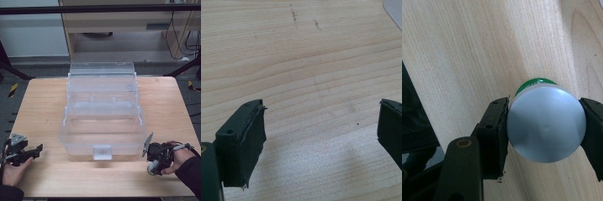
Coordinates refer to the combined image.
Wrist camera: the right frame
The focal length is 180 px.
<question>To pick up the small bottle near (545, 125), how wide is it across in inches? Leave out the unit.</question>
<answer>1.5</answer>
